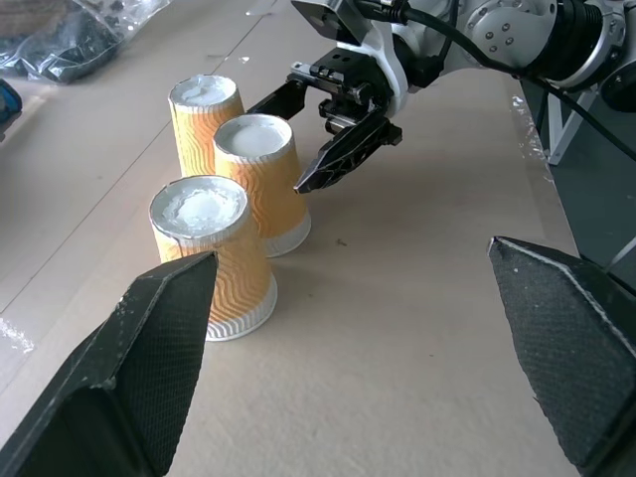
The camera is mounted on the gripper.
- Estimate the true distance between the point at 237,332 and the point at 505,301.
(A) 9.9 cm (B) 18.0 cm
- B
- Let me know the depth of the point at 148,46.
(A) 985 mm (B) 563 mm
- B
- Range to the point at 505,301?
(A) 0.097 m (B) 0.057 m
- A
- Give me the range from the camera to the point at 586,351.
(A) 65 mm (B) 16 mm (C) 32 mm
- A
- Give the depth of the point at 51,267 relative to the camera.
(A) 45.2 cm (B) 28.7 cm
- B
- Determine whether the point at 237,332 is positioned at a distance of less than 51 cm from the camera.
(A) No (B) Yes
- B
